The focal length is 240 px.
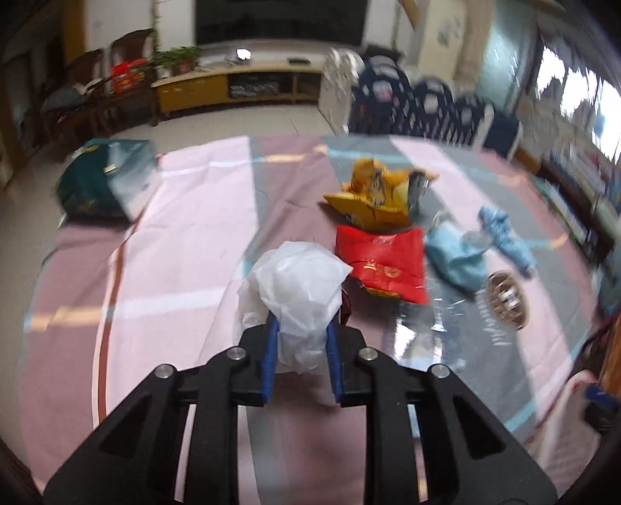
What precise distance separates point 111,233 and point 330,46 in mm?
2582

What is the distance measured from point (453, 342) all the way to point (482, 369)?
0.145 feet

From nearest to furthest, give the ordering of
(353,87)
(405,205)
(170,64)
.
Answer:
(405,205) < (353,87) < (170,64)

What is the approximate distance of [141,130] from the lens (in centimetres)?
158.7

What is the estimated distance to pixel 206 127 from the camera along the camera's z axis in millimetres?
1548

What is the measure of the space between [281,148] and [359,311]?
27.2 cm

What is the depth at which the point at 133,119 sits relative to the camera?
1.758 meters

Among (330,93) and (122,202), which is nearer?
(122,202)

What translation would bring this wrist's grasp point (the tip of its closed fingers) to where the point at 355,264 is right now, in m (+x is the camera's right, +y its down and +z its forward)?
(0.040, -0.024, 0.040)

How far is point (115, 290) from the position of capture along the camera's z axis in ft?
0.563

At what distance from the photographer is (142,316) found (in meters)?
0.162

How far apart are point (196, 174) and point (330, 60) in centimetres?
174.9

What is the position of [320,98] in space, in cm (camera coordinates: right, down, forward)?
(16.6, -131.0, 176.8)

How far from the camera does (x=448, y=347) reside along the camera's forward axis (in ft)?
0.537

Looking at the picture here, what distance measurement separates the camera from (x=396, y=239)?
0.176 m

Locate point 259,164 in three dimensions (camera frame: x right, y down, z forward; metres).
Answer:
(-0.056, -0.116, 0.310)

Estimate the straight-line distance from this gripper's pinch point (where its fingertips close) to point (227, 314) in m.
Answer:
0.058

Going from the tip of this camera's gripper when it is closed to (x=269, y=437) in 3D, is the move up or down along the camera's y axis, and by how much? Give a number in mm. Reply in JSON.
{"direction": "down", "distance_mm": 86}

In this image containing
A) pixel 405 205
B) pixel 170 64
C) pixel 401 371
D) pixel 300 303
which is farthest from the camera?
pixel 170 64

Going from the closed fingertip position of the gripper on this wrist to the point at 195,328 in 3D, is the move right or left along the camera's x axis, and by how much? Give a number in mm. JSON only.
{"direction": "left", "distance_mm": 80}

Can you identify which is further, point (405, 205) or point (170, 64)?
point (170, 64)

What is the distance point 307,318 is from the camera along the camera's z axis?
100mm

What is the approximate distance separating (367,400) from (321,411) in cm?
9.6

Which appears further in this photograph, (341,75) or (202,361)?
(341,75)

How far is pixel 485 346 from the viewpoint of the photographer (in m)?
0.162

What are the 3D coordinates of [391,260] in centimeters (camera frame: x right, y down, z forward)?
(6.7, 0.8, 16.9)

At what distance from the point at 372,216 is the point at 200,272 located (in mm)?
160
